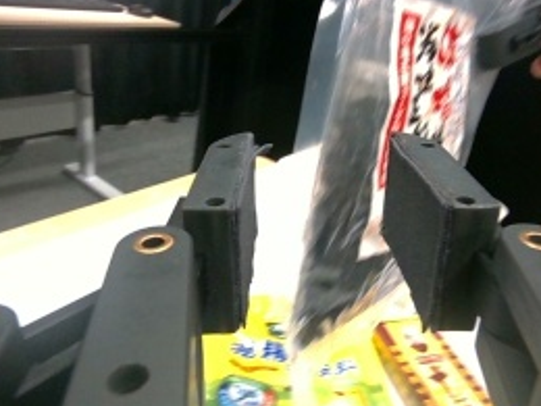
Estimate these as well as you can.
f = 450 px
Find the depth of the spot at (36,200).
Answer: 6.0 feet.
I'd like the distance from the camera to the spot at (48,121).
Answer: 5.9 feet.
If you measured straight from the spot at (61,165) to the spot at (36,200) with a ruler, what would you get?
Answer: 1.1 feet.
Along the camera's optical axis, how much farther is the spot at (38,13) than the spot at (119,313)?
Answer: 4.0 feet.
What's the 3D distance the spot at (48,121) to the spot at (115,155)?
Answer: 1.6 feet.
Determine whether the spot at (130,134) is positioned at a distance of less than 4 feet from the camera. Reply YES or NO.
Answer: NO.
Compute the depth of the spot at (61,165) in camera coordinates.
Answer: 7.0 feet.
